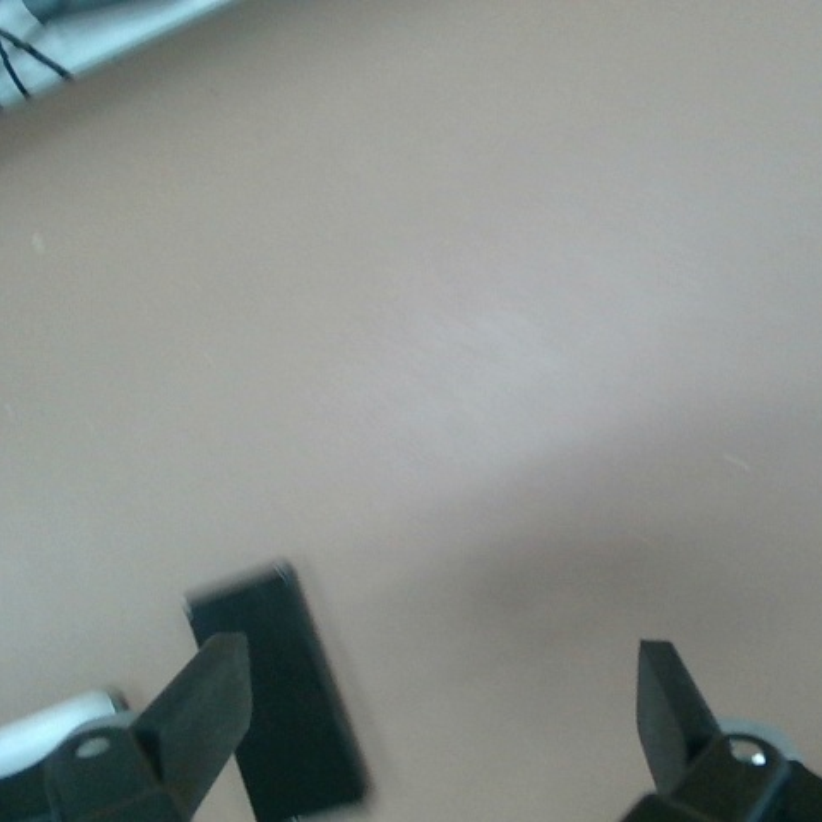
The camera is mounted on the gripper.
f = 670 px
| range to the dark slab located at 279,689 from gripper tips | 30.0 centimetres |
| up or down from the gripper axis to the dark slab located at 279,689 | down |
